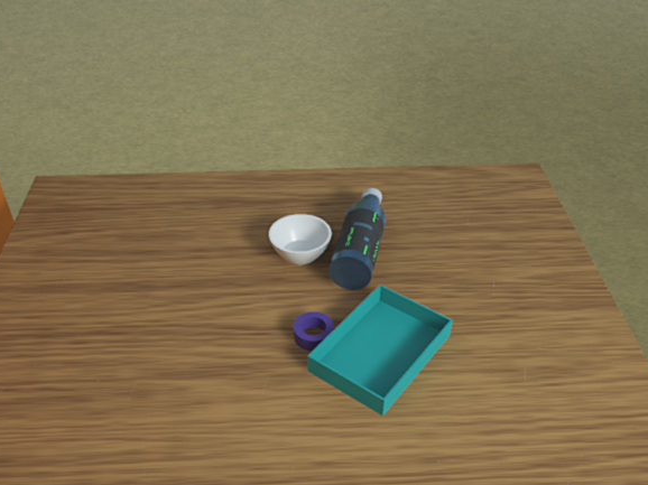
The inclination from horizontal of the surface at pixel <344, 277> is 90 deg.
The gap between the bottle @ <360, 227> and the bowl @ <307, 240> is 1.1 cm.
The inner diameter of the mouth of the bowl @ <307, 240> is 8.2 cm.
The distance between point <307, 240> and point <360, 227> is 9.9 cm.
